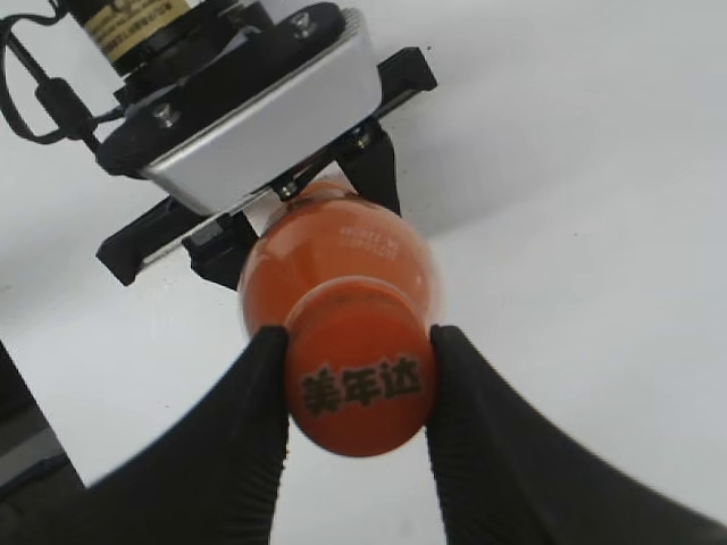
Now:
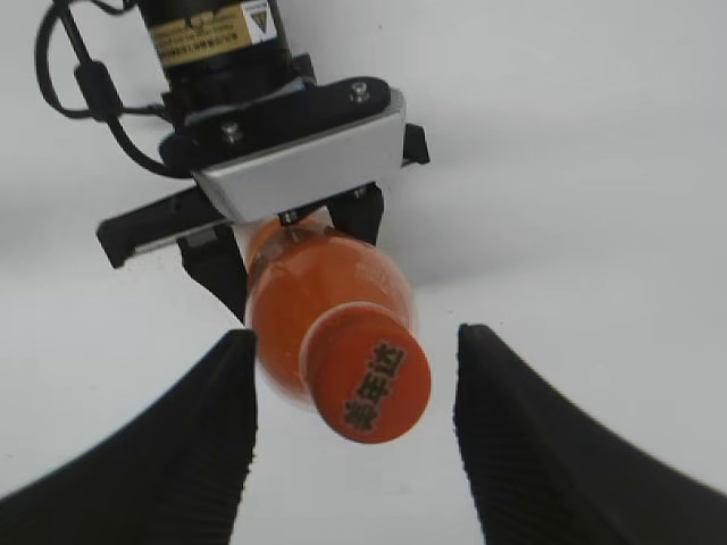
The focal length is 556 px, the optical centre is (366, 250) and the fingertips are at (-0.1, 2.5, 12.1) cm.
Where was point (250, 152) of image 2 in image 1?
[194, 133]
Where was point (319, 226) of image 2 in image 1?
[325, 190]
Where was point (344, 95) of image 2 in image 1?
[287, 35]
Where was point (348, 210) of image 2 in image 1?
[352, 165]
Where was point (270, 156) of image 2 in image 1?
[217, 131]
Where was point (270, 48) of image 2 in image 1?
[214, 6]
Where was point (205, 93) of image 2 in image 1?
[146, 79]
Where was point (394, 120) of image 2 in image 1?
[354, 47]
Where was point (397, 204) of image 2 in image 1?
[419, 141]
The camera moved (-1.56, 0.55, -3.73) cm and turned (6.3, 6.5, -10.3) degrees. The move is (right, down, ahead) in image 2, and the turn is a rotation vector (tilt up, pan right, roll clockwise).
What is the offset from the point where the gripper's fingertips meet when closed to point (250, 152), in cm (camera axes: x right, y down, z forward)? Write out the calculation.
Same point in image 1: (194, 133)
Lens distortion: small
Corrected for the turn = (194, 133) rotated by (-6.3, -6.5, 10.3) degrees = (146, 157)
Shift in x = 146 − 250 = -104 px
Pixels from centre = 146 − 366 = -220 px
Depth = (focal length × move right − pixels from centre × move ahead) / shift = (556 × (-1.56) − (-220) × (-3.73)) / (-104) = (-867.36 − 820.6) / (-104) = -1687.96 / (-104) = 16.2 cm
Right of the camera = (x − centre x) × depth / focal length = (250 − 366) × 16.2 / 556 = -3.4 cm
Down from the camera = (y − centre y) × depth / focal length = (152 − 250) × 16.2 / 556 = -2.9 cm
Offset = (right, down, depth) − fingertips = (-3.4, -2.9, 16.2) − (-0.1, 2.5, 12.1) = (-3.3, -5.4, 4.1) cm
Between the fingers? no
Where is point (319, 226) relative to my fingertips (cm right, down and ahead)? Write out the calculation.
Same point in image 1: (325, 190)
Lens distortion: small
Corrected for the turn = (325, 190) rotated by (-6.3, -6.5, 10.3) degrees = (268, 239)
Shift in x = 268 − 319 = -51 px
Pixels from centre = 268 − 366 = -98 px
Depth = (focal length × move right − pixels from centre × move ahead) / shift = (556 × (-1.56) − (-98) × (-3.73)) / (-51) = (-867.36 − 365.54) / (-51) = -1232.9 / (-51) = 24.2 cm
Right of the camera = (x − centre x) × depth / focal length = (319 − 366) × 24.2 / 556 = -2.0 cm
Down from the camera = (y − centre y) × depth / focal length = (226 − 250) × 24.2 / 556 = -1.0 cm
Offset = (right, down, depth) − fingertips = (-2.0, -1.0, 24.2) − (-0.1, 2.5, 12.1) = (-1.9, -3.5, 12.1) cm
Between the fingers? no
